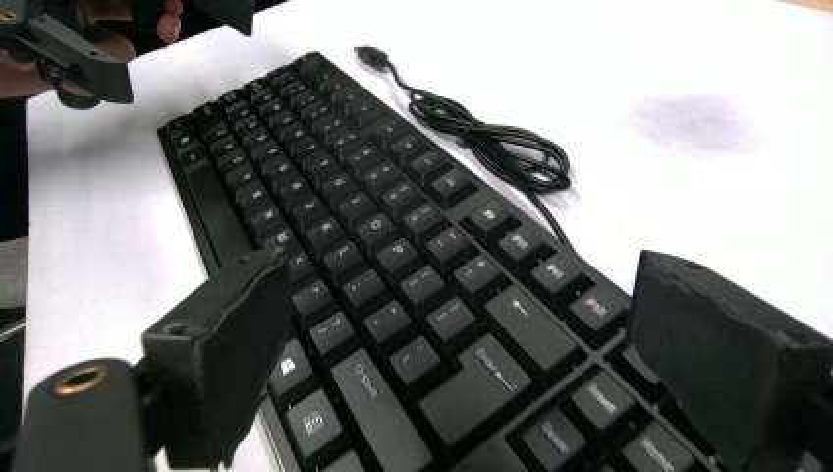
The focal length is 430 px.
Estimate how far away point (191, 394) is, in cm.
6.1
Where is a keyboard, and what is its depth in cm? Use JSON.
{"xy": [460, 366], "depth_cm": 14.2}
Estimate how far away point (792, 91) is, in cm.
22.7
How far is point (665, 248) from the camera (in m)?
0.179
